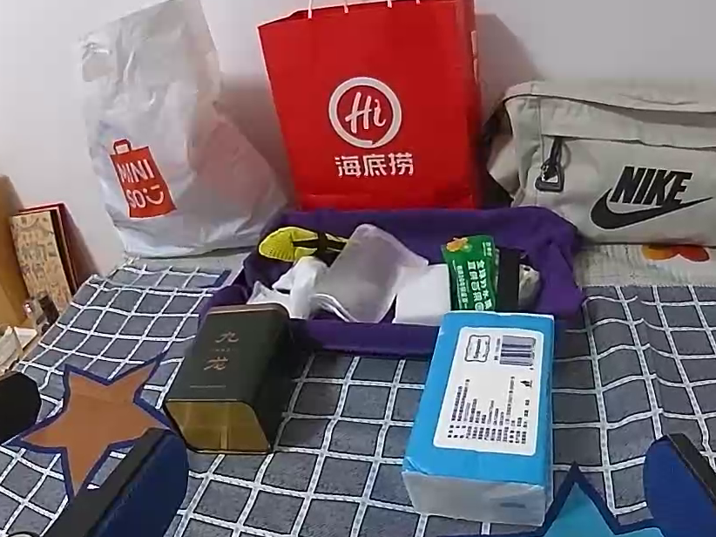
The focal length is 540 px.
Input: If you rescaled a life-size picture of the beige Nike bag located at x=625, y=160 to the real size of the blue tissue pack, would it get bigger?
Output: no
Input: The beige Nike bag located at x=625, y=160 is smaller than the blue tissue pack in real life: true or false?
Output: false
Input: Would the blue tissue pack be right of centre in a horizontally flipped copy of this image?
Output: no
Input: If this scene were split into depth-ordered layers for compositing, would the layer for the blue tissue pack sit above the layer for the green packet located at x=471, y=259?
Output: yes
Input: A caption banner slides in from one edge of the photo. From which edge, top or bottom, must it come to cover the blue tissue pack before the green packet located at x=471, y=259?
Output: bottom
